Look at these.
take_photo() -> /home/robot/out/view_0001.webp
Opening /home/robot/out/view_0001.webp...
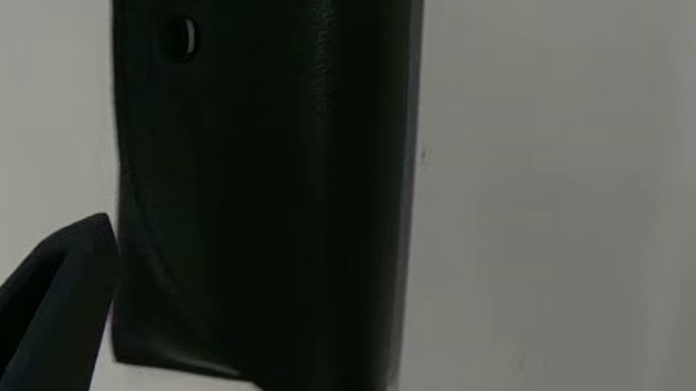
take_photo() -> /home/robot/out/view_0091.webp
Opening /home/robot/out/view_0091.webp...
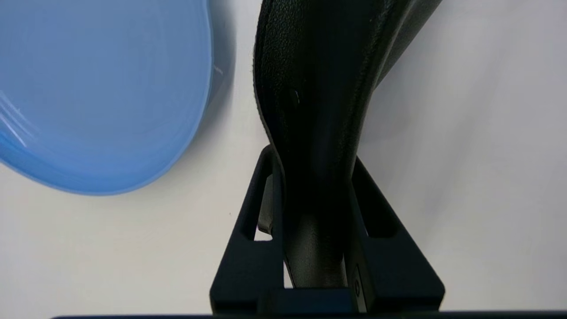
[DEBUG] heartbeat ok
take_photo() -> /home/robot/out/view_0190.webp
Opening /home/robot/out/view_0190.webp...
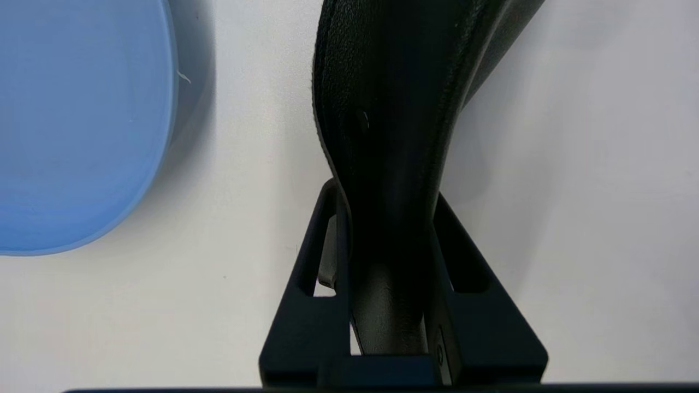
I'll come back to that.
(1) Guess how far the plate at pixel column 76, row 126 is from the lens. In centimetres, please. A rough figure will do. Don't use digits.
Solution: seventeen centimetres
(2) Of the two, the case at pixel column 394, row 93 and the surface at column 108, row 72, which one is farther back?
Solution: the surface at column 108, row 72
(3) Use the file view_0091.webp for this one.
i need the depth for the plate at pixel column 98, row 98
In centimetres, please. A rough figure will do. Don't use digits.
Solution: nineteen centimetres
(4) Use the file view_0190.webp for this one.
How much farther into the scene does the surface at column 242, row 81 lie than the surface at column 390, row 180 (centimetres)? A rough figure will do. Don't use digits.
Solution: eight centimetres
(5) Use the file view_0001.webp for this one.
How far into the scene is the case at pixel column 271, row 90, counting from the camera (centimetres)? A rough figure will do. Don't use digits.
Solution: nineteen centimetres
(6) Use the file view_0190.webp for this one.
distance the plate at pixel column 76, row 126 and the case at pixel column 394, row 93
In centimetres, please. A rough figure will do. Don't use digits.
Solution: seventeen centimetres
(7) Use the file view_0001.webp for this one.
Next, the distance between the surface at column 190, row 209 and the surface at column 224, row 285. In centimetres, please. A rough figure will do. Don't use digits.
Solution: two centimetres
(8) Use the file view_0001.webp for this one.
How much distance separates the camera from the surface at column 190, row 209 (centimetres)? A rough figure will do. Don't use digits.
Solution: twenty centimetres
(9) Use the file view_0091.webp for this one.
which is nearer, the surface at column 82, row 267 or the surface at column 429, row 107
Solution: the surface at column 429, row 107
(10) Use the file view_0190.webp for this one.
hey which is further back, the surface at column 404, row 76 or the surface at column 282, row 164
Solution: the surface at column 282, row 164
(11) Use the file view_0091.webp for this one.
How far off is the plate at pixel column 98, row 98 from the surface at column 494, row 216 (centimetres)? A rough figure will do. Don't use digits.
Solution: twenty-eight centimetres
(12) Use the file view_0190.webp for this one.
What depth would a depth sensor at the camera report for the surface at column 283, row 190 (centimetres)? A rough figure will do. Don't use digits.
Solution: eighteen centimetres
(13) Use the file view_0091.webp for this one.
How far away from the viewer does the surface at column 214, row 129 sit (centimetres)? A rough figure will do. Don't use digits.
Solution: twenty centimetres
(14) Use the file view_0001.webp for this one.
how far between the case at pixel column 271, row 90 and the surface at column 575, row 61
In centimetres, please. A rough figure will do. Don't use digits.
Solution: eight centimetres
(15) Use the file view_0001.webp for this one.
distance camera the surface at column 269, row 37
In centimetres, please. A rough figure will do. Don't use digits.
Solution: nineteen centimetres
